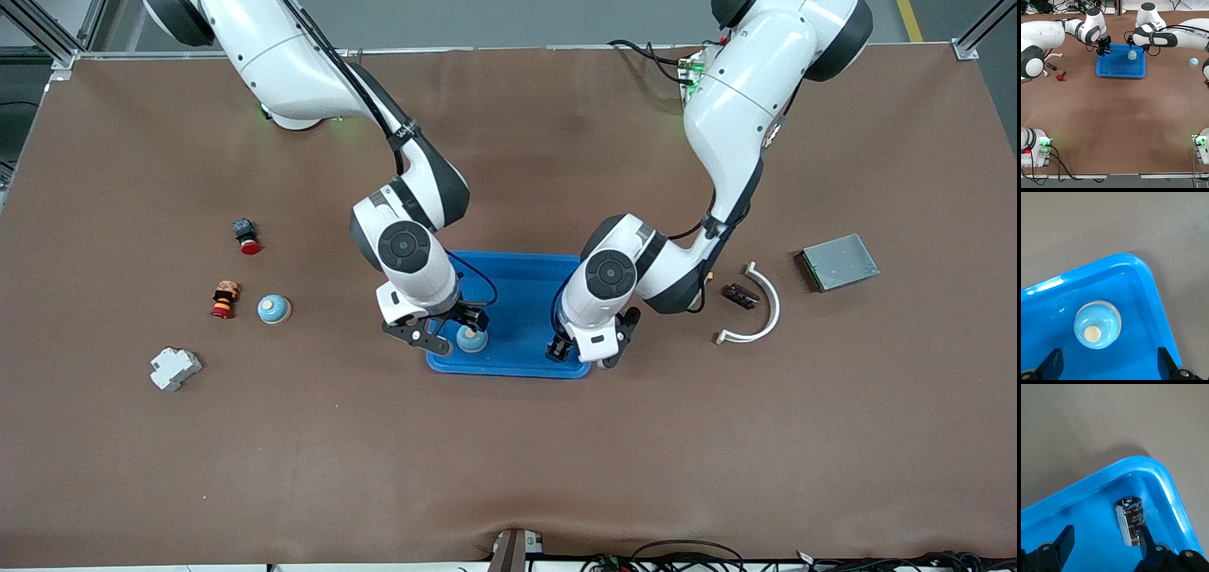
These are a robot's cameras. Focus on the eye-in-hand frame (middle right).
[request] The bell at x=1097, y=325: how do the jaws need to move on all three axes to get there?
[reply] 1.6 cm left, then 1.7 cm up, then 2.9 cm forward
